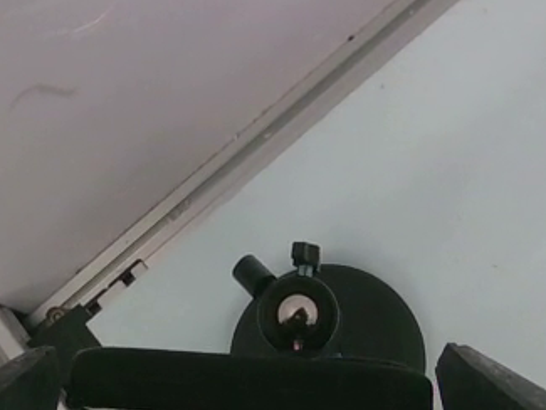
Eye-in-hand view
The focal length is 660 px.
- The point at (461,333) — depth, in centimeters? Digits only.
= 37.9
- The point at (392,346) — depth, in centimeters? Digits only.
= 37.8
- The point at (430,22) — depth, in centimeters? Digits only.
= 45.4
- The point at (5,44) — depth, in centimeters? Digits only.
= 30.3
